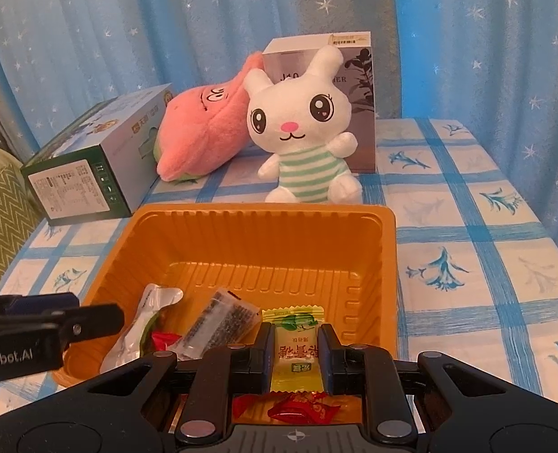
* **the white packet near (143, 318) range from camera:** 299 mm
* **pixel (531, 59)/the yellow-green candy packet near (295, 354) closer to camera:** The yellow-green candy packet near (295, 354)
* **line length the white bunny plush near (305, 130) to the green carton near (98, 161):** 293 mm
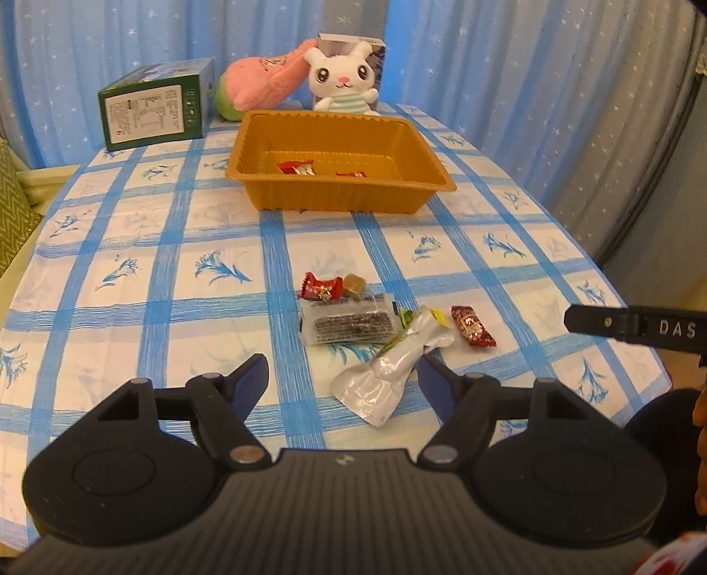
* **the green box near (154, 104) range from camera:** 461 mm
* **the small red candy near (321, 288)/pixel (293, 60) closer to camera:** The small red candy near (321, 288)
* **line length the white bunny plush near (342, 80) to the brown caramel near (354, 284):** 420 mm
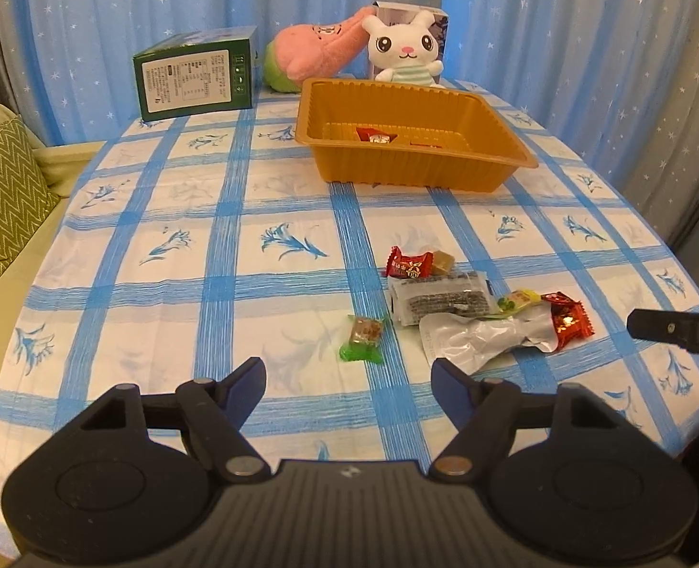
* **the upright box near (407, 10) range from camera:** 507 mm
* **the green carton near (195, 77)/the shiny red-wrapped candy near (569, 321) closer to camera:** The shiny red-wrapped candy
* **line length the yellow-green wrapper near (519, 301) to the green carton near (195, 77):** 575 mm
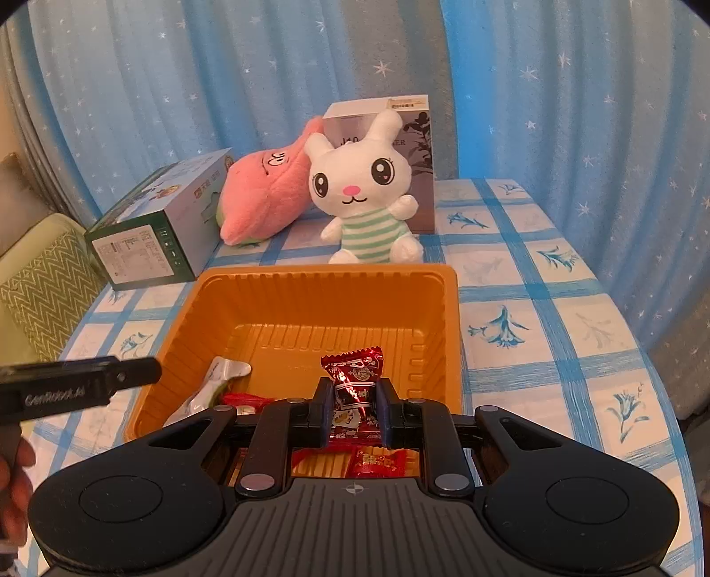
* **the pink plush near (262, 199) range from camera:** 444 mm
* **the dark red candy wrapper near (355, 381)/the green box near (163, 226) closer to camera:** The dark red candy wrapper
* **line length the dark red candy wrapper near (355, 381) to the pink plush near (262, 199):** 377 mm
